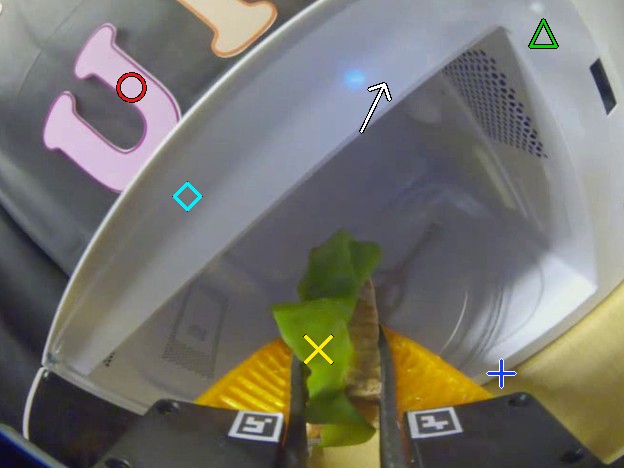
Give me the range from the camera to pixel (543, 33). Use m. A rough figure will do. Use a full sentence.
Along the camera's viewing axis, pixel (543, 33) is 0.05 metres out.
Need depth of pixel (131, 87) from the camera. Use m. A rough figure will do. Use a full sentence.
In camera coordinates, pixel (131, 87) has a depth of 0.39 metres.
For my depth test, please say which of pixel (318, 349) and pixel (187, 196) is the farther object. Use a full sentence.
Of the two, pixel (318, 349) and pixel (187, 196), the farther is pixel (318, 349).
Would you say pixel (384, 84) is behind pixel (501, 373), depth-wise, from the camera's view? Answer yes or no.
no
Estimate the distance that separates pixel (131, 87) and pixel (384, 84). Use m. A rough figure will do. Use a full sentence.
The distance from pixel (131, 87) to pixel (384, 84) is 0.53 metres.
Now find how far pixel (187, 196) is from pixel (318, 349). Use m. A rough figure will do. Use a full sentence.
Measured in 3D, the distance from pixel (318, 349) to pixel (187, 196) is 0.07 metres.
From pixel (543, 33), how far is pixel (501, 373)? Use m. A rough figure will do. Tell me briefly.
Straight-line distance, pixel (543, 33) to pixel (501, 373): 0.23 metres.
